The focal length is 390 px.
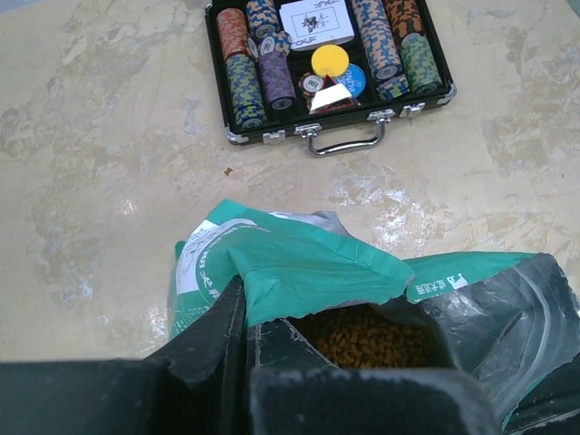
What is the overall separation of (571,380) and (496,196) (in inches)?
9.07

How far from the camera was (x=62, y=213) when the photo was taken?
1.638 ft

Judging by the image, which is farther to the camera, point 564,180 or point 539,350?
point 564,180

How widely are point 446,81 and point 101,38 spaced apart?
48.9 cm

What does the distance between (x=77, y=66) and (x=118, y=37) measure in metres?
0.073

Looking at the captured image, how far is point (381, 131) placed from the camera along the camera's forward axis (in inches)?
20.15

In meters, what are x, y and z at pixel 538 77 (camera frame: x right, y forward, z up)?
(0.343, 0.552, 0.194)

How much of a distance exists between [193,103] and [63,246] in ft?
0.843

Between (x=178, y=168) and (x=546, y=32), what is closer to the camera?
(x=178, y=168)

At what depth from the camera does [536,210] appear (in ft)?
1.675

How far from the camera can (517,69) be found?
55.5 cm

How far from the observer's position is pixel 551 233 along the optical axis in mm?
504

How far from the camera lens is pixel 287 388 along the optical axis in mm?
32

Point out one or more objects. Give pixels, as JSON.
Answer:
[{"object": "green bag", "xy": [308, 267]}]

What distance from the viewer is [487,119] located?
537 millimetres

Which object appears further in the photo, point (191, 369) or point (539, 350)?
point (539, 350)

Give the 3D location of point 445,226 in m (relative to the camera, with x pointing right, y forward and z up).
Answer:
(0.197, 0.504, -0.011)

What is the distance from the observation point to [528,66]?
55.6cm
